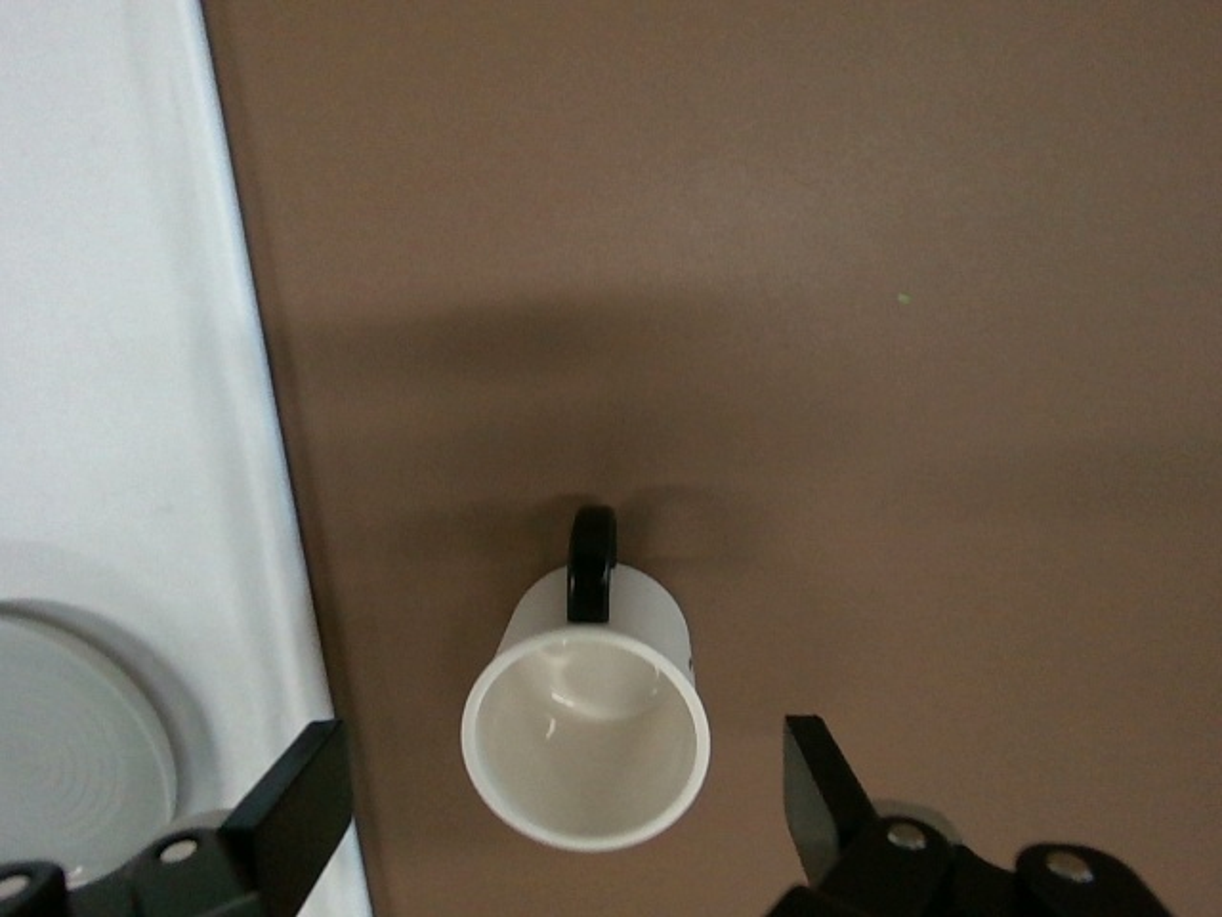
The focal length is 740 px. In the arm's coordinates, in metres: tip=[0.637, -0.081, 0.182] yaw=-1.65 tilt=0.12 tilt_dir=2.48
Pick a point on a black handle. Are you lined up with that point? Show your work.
Black handle: at (592, 543)
Going straight down, the gripper lands at: (610, 528)
Error right in the picture ~ -0.006 m
Error up in the picture ~ -0.002 m
Picture right, in the arm's axes = (cos(yaw), sin(yaw)) = (cos(-1.65), sin(-1.65)) = (-0.079, -0.997)
Picture up, in the arm's axes = (-sin(yaw), cos(yaw)) = (0.997, -0.079)
Move = error right * picture right + error up * picture up = -0.006 * (-0.079, -0.997) + (-0.002) * (0.997, -0.079) = (-0.002, 0.006) m
Target = tip + move = (0.637, -0.081) + (-0.002, 0.006) = (0.635, -0.075) m
Distance to move = sqrt((-0.002)**2 + 0.006**2) = 0.006 m
Lined up (within 0.02 m)? 0.006 < 0.02, so yes
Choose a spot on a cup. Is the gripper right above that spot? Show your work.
Cup: at (583, 717)
Going straight down, the gripper lands at: (610, 528)
Error right in the picture ~ -0.017 m
Error up in the picture ~ -0.108 m
Picture right, in the arm's axes = (cos(yaw), sin(yaw)) = (cos(-1.65), sin(-1.65)) = (-0.079, -0.997)
Picture up, in the arm's axes = (-sin(yaw), cos(yaw)) = (0.997, -0.079)
Move = error right * picture right + error up * picture up = -0.017 * (-0.079, -0.997) + (-0.108) * (0.997, -0.079) = (-0.106, 0.025) m
Target = tip + move = (0.637, -0.081) + (-0.106, 0.025) = (0.531, -0.056) m
Distance to move = sqrt((-0.106)**2 + 0.025**2) = 0.109 m
Lined up (within 0.02 m)? 0.109 >= 0.02, so no
